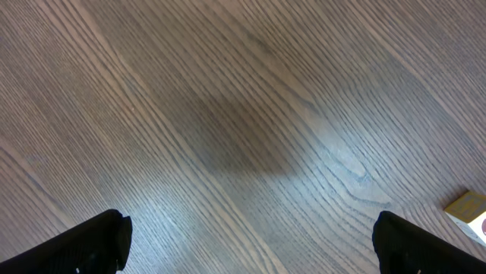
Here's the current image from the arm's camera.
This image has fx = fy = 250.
**Need to know: does aligning with the wooden cube seen at [466, 210] require a leftward move of the jaws?**
No.

**How far is it, along the gripper's heading, from the fingertips to the wooden cube seen at [466, 210] in centimeters? Digits only.**
9.2

